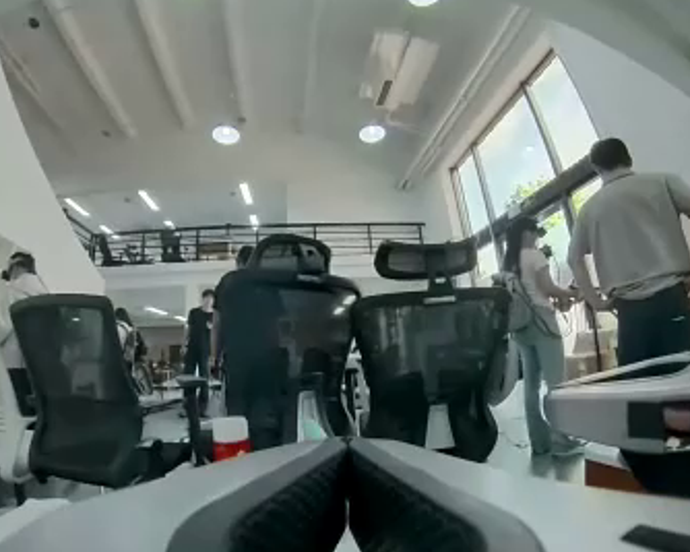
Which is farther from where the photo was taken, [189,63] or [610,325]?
[189,63]

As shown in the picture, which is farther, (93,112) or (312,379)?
(93,112)

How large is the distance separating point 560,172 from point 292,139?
475.0 cm

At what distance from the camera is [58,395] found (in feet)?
2.572

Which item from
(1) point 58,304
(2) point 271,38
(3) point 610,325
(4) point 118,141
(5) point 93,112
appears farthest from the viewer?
(4) point 118,141

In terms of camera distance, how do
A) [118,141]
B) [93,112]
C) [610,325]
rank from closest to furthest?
[610,325] → [93,112] → [118,141]

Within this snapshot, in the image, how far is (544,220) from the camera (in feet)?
12.918

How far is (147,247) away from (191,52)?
3638mm

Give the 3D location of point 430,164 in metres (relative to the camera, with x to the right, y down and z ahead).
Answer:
(1.666, -2.171, 5.785)

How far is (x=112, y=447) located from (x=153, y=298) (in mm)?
5060

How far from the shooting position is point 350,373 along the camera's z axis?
1.234 metres

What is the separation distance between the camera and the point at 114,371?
76.9 centimetres

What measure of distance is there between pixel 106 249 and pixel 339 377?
255.24 inches

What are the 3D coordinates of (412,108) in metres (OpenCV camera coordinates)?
(1.201, -2.986, 5.137)

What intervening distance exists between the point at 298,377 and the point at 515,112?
16.374ft

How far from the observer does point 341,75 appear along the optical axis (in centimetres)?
468.5

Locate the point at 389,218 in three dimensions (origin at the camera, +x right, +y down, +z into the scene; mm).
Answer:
(904, -1179, 6261)

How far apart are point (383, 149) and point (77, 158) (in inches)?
253.26

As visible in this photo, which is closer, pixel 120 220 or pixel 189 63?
pixel 189 63

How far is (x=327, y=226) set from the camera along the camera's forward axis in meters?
5.953

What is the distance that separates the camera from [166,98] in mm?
4897

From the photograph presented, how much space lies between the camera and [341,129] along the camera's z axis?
5.918m

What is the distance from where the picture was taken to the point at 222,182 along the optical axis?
5.758m
